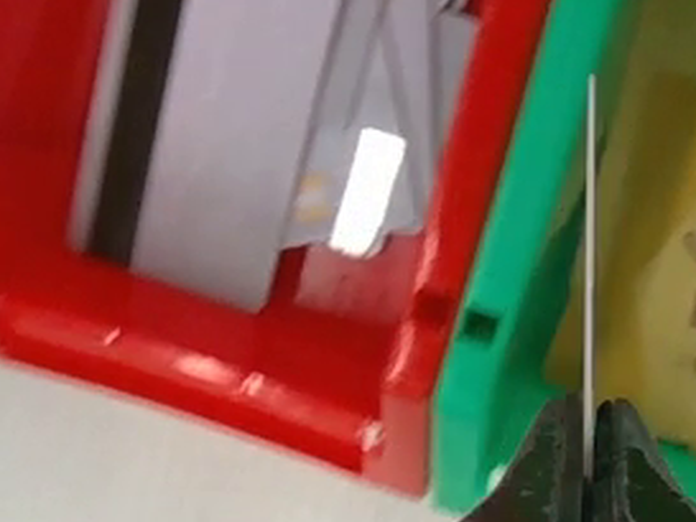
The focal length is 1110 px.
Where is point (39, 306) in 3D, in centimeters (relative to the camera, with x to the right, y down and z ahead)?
(-6.7, 1.1, 26.8)

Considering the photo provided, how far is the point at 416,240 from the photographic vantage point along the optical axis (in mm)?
278

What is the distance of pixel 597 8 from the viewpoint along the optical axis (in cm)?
19.1

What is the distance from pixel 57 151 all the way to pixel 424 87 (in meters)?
0.089

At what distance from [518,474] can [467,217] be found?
9.5cm

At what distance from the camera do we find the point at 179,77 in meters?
0.280

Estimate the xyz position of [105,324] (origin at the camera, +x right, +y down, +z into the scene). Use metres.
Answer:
(-0.052, 0.015, 0.265)

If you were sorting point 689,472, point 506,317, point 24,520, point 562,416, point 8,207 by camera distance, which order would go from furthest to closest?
point 24,520, point 8,207, point 689,472, point 506,317, point 562,416

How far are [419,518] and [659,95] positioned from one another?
127mm

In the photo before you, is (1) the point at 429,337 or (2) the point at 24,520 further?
(2) the point at 24,520

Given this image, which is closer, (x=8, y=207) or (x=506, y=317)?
(x=506, y=317)

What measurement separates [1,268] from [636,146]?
0.148 meters

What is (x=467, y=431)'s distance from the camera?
21.2cm

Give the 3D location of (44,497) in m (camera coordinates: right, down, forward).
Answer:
(-0.080, 0.065, 0.324)

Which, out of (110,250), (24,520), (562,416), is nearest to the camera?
(562,416)

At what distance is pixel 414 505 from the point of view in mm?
294

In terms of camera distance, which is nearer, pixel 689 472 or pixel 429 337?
pixel 429 337

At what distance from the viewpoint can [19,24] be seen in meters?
0.258

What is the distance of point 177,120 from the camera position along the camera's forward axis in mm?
282

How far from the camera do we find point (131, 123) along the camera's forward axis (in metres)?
0.286

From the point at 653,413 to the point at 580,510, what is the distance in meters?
0.165

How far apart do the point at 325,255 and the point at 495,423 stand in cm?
8.0

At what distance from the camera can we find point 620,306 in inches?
10.10
